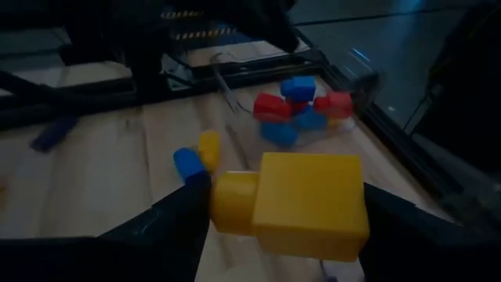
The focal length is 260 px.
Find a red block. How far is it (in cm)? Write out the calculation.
Pixel: (272, 110)
Endpoints: (254, 106), (291, 109)
Size in pixels = √((291 − 254)² + (109 − 106)²) = 37 px
True size ≈ 6.1 cm
Depth = focal length × true size / size in pixels = 260 × 6.1 / 37 = 42.9 cm
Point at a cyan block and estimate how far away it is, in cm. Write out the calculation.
Pixel: (310, 121)
Endpoints: (310, 106), (310, 129)
Size in pixels = 129 − 106 = 23 px
True size ≈ 4.1 cm
Depth = focal length × true size / size in pixels = 260 × 4.1 / 23 = 46.3 cm
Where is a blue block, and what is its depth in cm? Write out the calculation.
Pixel: (279, 133)
Endpoints: (261, 133), (298, 135)
Size in pixels = √((298 − 261)² + (135 − 133)²) = 37 px
True size ≈ 6.2 cm
Depth = focal length × true size / size in pixels = 260 × 6.2 / 37 = 43.6 cm
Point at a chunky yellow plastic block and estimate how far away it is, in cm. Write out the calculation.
Pixel: (310, 222)
Endpoints: (255, 204), (364, 209)
Size in pixels = √((364 − 255)² + (209 − 204)²) = 109 px
True size ≈ 3.6 cm
Depth = focal length × true size / size in pixels = 260 × 3.6 / 109 = 8.6 cm
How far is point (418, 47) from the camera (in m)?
2.720
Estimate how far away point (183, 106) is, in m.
0.491
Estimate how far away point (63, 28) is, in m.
0.709
